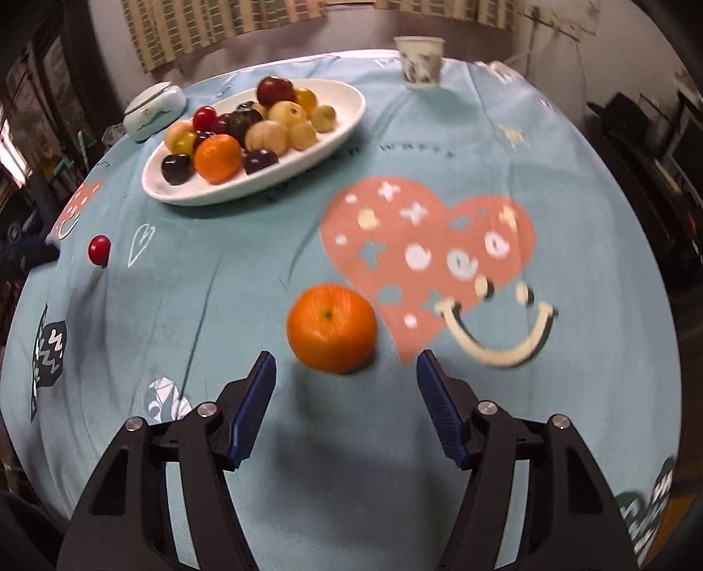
The straight-line distance between the point at x=177, y=412 and the orange @ x=332, y=327 is 4.6 inches.
The segment joining the point at x=372, y=121 and the point at x=394, y=404 has a length of 10.8 inches.
The orange @ x=332, y=327 is at a depth of 4.6 inches.
Depth-wise, of the point at x=394, y=404 and the point at x=463, y=168, the nearer is the point at x=394, y=404.
From the lens, the point at x=177, y=412 is about 5.1 inches away.
